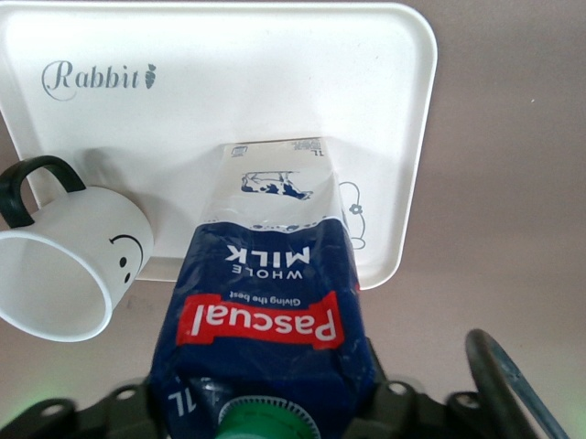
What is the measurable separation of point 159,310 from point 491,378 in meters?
0.334

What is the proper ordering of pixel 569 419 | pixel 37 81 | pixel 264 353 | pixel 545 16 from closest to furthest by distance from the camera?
pixel 264 353 < pixel 545 16 < pixel 37 81 < pixel 569 419

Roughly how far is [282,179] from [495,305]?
26.0 centimetres

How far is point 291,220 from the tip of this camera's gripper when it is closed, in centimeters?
6.0

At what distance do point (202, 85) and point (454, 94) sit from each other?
17.6cm

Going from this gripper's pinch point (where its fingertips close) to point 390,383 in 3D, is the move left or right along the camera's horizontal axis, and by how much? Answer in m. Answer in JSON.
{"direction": "right", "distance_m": 0.041}

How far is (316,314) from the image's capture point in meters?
0.117

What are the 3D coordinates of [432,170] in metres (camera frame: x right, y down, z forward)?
(0.106, -0.039, 0.272)

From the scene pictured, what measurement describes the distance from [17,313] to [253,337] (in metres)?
0.252

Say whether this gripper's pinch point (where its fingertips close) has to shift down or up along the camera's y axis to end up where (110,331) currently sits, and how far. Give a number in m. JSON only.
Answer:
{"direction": "down", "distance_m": 0.062}

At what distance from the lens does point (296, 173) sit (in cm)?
20.6

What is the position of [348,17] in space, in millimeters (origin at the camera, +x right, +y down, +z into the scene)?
(33, -127, 220)

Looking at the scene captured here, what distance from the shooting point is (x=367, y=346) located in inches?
4.49

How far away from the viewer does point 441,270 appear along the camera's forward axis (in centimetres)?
31.7

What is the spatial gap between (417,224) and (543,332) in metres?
0.185

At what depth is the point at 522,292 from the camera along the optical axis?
0.323 meters

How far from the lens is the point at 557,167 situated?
265 millimetres

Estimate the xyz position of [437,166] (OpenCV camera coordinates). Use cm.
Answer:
(10.9, -4.1, 27.0)

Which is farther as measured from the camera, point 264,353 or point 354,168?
point 354,168

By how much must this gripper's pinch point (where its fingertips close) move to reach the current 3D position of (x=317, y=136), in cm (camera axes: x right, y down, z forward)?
(2.7, -12.1, 9.5)

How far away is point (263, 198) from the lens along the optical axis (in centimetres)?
18.2

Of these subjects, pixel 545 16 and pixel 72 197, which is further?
pixel 72 197

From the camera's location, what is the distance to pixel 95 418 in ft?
0.346

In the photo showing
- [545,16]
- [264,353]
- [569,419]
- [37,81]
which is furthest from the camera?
[569,419]

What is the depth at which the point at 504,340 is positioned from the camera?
0.354 m

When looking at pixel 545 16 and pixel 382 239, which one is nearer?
pixel 545 16

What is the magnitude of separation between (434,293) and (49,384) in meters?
0.479
